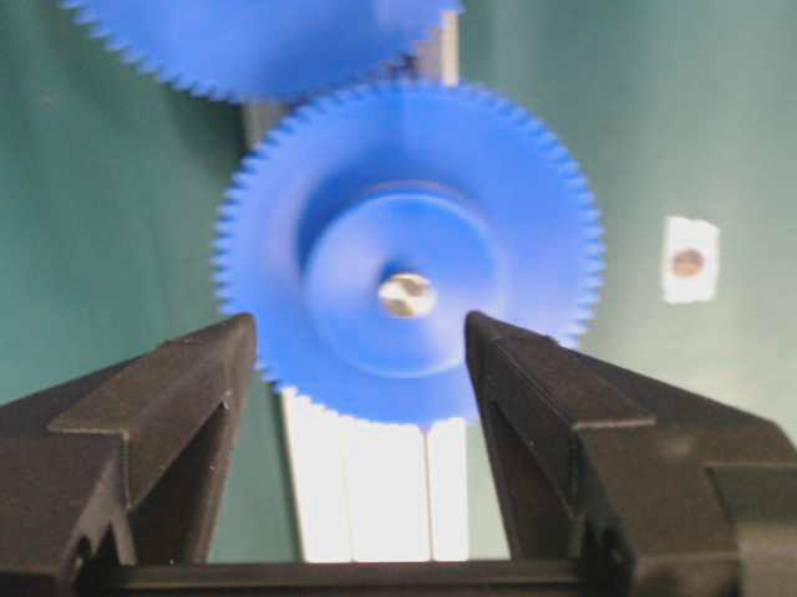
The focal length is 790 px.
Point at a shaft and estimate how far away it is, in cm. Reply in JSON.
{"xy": [406, 294], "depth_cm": 20.1}
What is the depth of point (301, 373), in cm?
22.4
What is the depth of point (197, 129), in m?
0.269
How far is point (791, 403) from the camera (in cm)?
30.8
